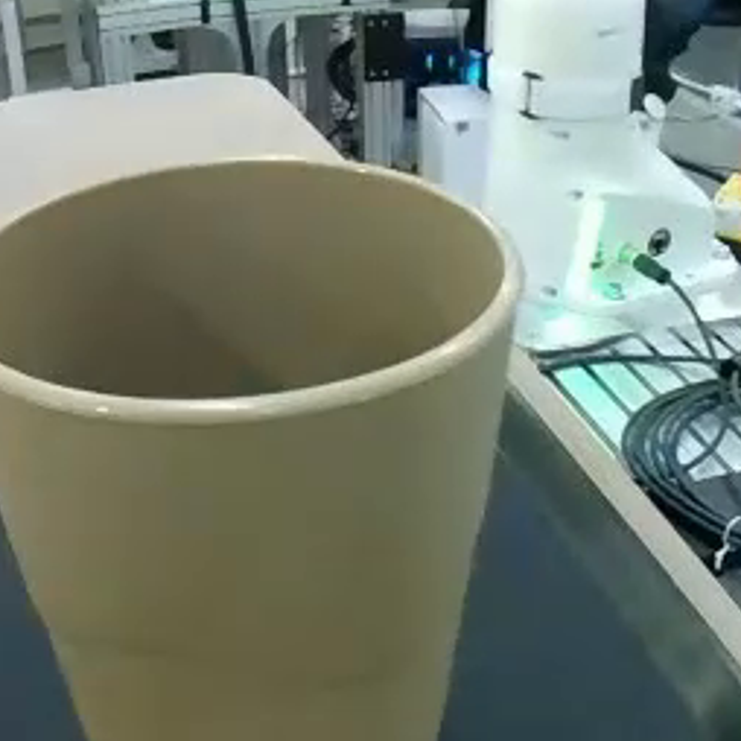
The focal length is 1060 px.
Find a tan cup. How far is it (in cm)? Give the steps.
Pixel: (237, 689)
Edge pixels: (46, 629), (489, 482)
Span in pixels = sqrt((489 - 46)^2 + (629 - 482)^2) = 467 px
Real span ≈ 7.2 cm
Depth = focal length * real span / span in pixels = 1060 * 7.2 / 467 = 16.3 cm
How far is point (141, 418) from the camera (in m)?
0.123
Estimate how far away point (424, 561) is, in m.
0.147
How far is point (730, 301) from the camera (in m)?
0.751
